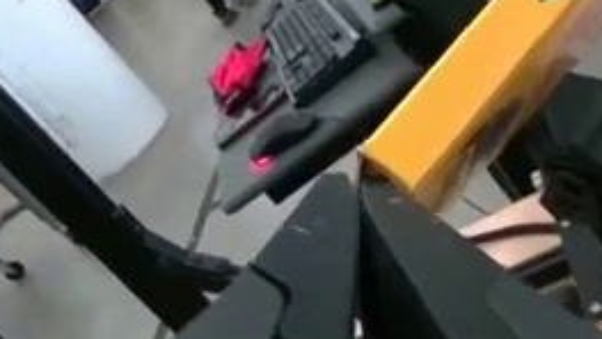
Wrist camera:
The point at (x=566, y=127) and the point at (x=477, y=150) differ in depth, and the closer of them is the point at (x=477, y=150).
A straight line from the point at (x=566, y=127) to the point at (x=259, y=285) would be 20.2 in long.
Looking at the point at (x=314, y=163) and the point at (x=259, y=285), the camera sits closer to the point at (x=259, y=285).
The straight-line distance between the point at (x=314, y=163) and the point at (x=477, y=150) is 37.9 in.
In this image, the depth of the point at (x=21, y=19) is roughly 163.9 in.
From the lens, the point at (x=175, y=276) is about 25.8 in away.
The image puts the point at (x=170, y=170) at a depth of 163.5 in.
